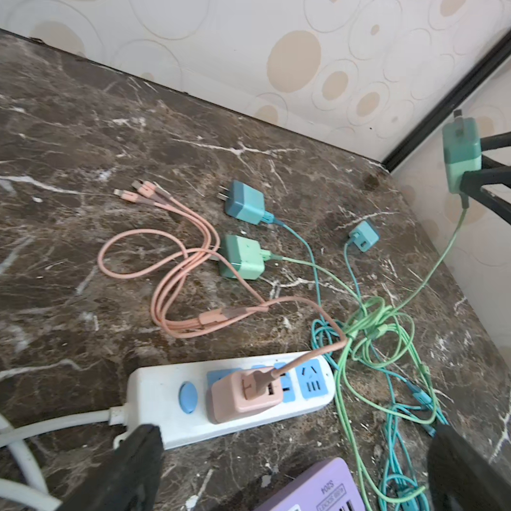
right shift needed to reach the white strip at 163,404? No.
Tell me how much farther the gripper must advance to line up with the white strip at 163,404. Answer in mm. 101
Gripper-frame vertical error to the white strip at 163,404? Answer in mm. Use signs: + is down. 101
